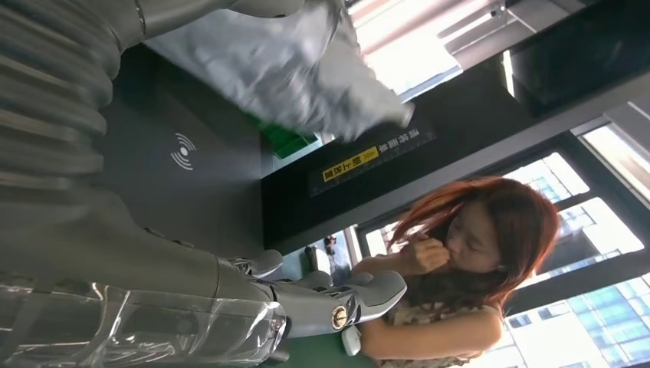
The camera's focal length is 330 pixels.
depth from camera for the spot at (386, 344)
About 56.0 centimeters
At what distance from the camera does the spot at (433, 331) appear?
About 56.3 centimeters
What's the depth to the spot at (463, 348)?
About 55.0 centimeters
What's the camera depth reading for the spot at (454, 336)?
About 55.4 centimeters
